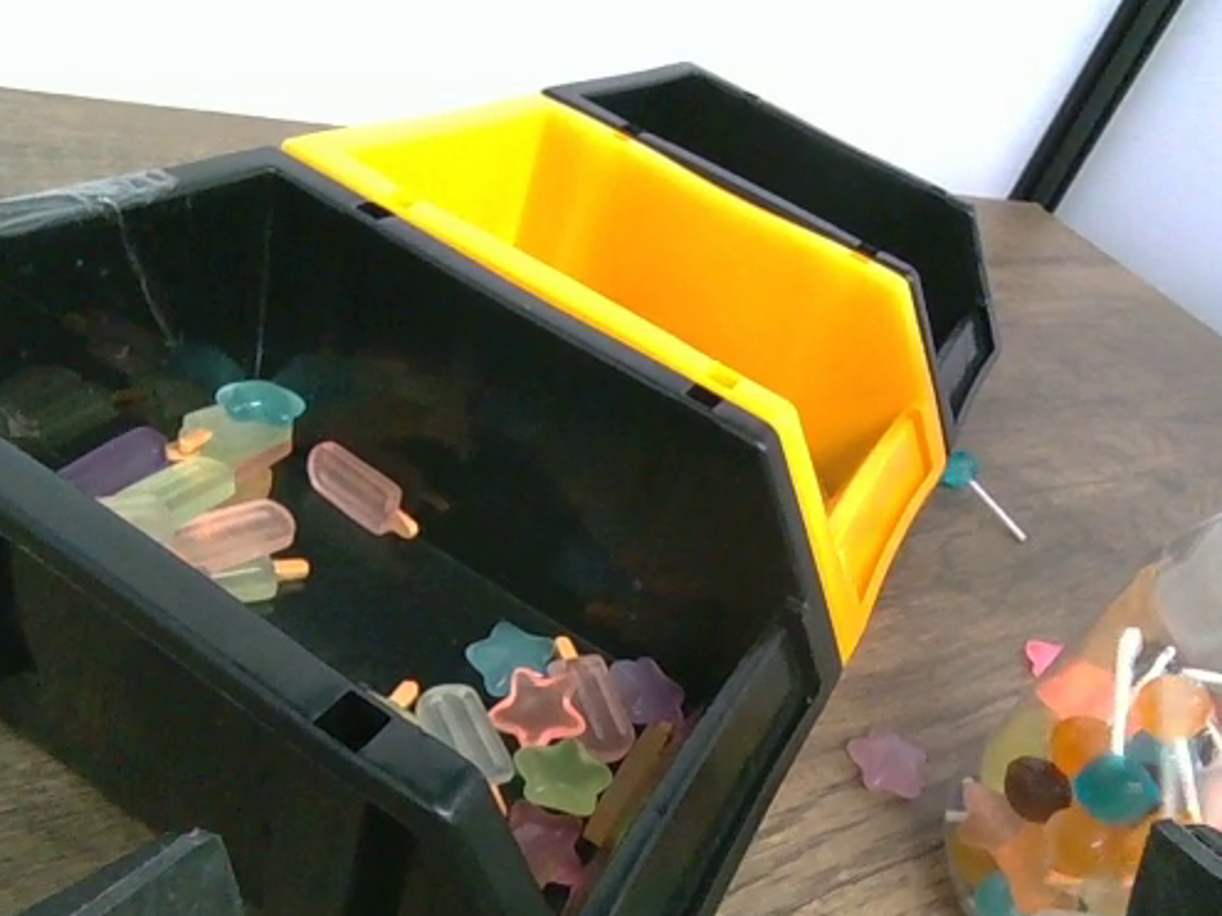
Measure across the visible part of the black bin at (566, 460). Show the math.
Real span ≈ 12.9 cm
Edge pixels: (161, 828), (476, 265)
Span in pixels = sqrt((476 - 161)^2 + (828 - 265)^2) = 645 px
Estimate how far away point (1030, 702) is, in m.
0.21
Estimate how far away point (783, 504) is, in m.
0.21
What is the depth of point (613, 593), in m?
0.24
